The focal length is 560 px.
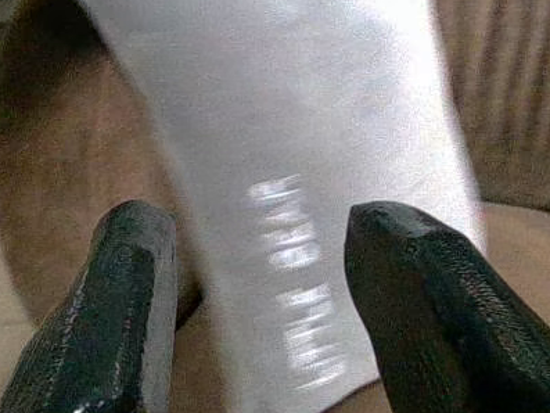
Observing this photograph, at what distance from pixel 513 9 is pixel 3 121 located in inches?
17.74

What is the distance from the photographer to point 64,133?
34.2cm

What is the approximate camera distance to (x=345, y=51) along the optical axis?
35.1cm

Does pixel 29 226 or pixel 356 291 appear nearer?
pixel 356 291

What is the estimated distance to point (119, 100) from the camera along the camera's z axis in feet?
1.134

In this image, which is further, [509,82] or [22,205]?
[509,82]

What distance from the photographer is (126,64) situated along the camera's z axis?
346 millimetres

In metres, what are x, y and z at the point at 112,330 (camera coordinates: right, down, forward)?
(-0.018, 0.014, 0.062)

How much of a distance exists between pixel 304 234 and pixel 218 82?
11.0 centimetres

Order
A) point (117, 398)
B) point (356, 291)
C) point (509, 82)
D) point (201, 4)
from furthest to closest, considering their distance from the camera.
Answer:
point (509, 82), point (201, 4), point (356, 291), point (117, 398)

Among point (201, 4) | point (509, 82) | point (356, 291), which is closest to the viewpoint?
point (356, 291)

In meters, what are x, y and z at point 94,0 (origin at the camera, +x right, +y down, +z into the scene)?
(-0.108, -0.123, 0.321)

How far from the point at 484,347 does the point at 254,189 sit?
29.6 centimetres

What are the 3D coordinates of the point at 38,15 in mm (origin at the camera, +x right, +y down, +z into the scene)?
(-155, -125, 348)

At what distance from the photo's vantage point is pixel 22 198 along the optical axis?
344 millimetres

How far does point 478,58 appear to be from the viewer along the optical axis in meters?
0.539

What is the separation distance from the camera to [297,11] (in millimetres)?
335

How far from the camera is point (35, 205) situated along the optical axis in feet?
1.120

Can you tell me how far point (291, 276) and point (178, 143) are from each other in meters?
0.113

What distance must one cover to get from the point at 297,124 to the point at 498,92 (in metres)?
0.290

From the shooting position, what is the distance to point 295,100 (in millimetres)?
349

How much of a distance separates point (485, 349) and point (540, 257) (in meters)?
0.564

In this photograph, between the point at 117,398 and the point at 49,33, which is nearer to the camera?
the point at 117,398
